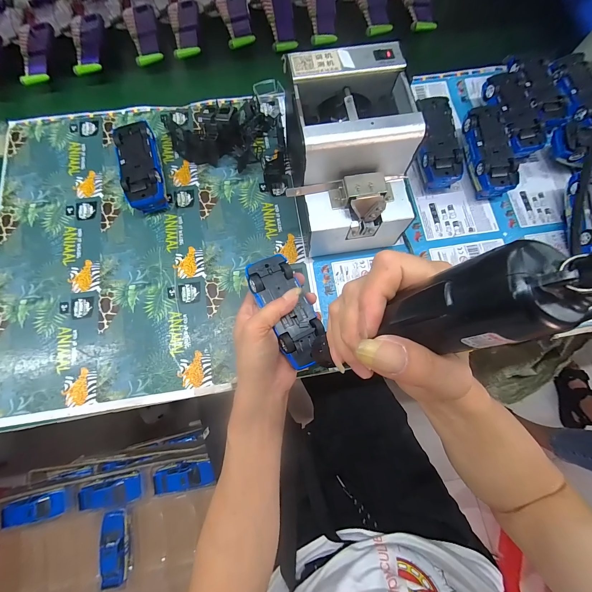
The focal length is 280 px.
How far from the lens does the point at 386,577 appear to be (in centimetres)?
31.3

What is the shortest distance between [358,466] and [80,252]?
1.710 feet

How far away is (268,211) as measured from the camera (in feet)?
1.353

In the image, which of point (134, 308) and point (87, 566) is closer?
point (134, 308)

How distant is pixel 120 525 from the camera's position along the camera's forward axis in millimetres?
611

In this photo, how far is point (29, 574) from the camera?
612mm

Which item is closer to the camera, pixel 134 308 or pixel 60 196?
pixel 134 308

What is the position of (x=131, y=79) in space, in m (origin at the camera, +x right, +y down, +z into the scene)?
(-0.301, -0.395, 0.513)

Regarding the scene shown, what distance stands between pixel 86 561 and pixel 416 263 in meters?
0.905

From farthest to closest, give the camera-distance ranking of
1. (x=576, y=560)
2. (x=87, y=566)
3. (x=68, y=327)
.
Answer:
(x=87, y=566) → (x=68, y=327) → (x=576, y=560)

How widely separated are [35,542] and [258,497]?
0.713m

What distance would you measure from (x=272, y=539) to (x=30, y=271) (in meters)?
0.461

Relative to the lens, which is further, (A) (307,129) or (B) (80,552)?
(B) (80,552)

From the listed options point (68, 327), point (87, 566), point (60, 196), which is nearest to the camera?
point (68, 327)

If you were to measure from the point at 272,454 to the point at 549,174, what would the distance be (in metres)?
0.571

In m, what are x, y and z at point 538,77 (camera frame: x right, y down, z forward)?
(0.378, -0.341, 0.439)

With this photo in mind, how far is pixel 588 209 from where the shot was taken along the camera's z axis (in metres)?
0.376

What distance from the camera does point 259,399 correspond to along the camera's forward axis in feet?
0.936

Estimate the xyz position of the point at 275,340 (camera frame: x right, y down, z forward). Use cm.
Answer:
(-2.1, 4.6, 29.0)

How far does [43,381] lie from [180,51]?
0.525 m

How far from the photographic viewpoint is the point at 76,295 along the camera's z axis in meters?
0.376

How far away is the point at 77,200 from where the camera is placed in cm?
41.3

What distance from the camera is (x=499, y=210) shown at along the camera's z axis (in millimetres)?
417
